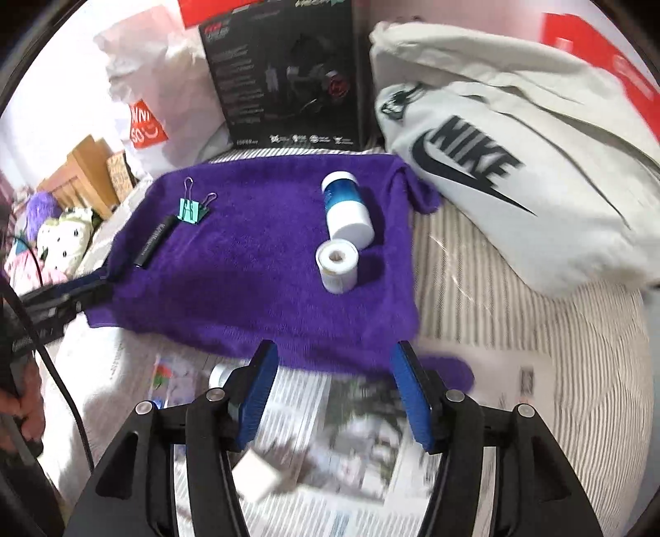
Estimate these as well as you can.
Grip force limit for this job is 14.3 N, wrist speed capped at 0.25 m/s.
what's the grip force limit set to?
The grip force limit is 14.3 N.
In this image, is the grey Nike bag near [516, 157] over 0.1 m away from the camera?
Yes
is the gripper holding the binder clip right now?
No, the clip is lying on the towel.
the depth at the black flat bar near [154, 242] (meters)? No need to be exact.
Approx. 0.24 m
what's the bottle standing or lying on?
a purple towel
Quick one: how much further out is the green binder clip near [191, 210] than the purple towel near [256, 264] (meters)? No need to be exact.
Approx. 0.04 m
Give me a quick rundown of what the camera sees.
A purple towel is spread out with a blue-and-white bottle, a small white roll, a teal binder clip and a thin black bar on it. Behind it are a white plastic bag, a black headphone box and a pale Nike bag. Newspaper lies in front, under the black gripper jaws with blue pads.
